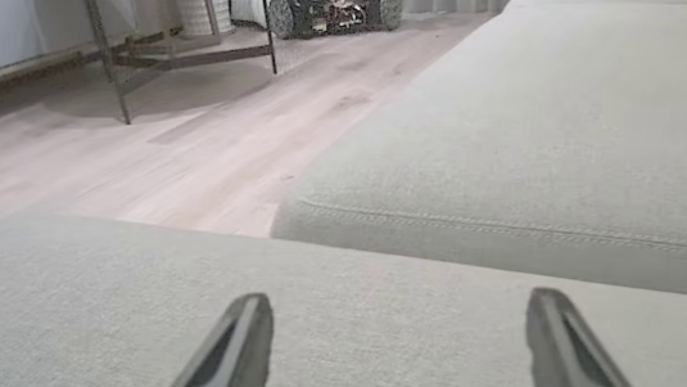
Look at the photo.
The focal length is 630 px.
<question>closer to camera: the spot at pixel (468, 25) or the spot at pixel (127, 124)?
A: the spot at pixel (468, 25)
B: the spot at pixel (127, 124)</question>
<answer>B</answer>
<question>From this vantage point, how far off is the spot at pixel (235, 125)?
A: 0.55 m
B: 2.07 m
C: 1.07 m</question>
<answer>B</answer>
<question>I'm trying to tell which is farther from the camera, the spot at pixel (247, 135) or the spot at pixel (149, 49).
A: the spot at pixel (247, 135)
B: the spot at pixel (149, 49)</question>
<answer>B</answer>
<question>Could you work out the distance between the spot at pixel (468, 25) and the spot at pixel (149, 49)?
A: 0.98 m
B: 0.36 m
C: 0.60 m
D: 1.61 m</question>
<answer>D</answer>
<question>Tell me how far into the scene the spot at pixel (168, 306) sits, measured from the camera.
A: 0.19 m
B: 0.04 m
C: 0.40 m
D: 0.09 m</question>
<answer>C</answer>
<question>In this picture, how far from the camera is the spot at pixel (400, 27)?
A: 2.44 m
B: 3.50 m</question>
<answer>B</answer>
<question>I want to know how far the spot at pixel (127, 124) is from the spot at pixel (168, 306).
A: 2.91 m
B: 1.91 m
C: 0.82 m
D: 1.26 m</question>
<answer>B</answer>
